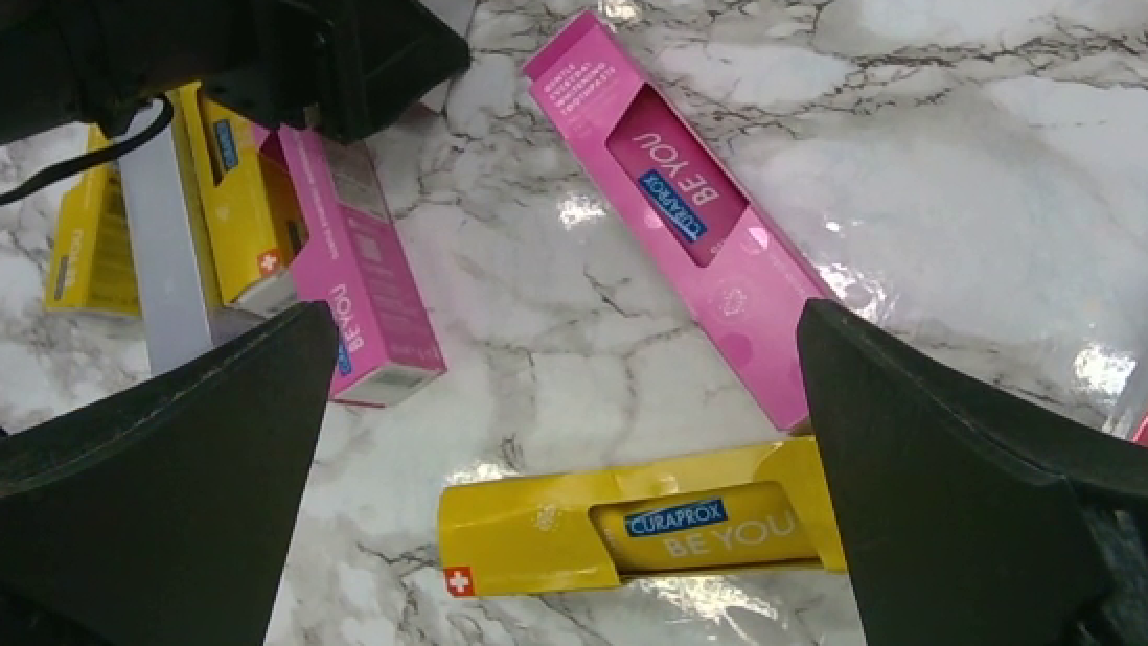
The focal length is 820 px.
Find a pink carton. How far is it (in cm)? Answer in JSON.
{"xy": [741, 274], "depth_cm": 25.7}
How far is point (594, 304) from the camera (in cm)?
31.4
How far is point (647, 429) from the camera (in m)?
0.292
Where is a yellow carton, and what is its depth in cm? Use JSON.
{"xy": [745, 509], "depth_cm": 24.2}
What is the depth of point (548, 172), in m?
0.339
